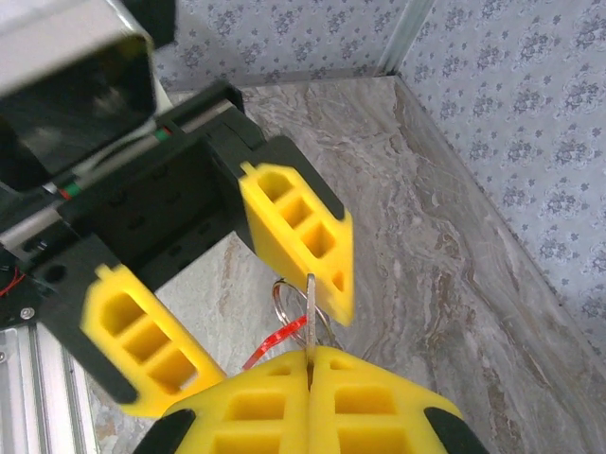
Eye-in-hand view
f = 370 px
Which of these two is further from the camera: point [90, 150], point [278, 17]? Point [278, 17].
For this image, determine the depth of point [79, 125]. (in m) 0.091m.
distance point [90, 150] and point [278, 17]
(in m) 0.688m.
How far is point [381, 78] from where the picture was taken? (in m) 0.850m.
